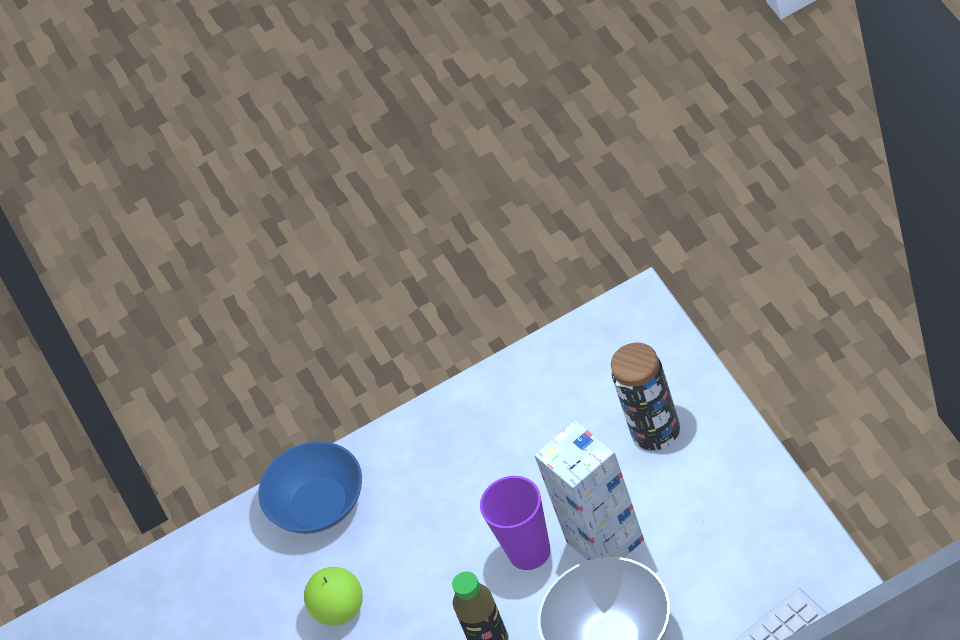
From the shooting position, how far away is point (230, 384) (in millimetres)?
5103

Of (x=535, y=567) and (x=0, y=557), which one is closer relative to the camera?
(x=535, y=567)

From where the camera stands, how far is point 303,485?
13.650 feet

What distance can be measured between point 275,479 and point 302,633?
213 mm

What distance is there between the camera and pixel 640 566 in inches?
154.45

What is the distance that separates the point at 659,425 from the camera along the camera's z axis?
4.037 m

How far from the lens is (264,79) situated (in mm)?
5456

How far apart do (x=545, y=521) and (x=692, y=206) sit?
3.999 ft

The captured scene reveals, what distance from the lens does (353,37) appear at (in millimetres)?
5467

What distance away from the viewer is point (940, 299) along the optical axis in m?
4.448

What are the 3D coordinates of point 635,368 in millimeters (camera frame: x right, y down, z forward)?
(181, 57, 3973)

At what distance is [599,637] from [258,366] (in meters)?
1.298

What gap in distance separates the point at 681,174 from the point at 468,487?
1167 mm

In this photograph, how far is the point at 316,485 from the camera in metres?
4.157

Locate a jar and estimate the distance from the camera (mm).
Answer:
(645, 396), 3987 mm

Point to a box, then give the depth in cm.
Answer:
(589, 494), 387.6 cm

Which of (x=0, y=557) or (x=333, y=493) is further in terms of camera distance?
(x=0, y=557)

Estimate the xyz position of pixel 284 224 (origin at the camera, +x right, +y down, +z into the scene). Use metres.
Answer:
(-0.302, -0.148, 5.266)

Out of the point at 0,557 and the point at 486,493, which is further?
the point at 0,557
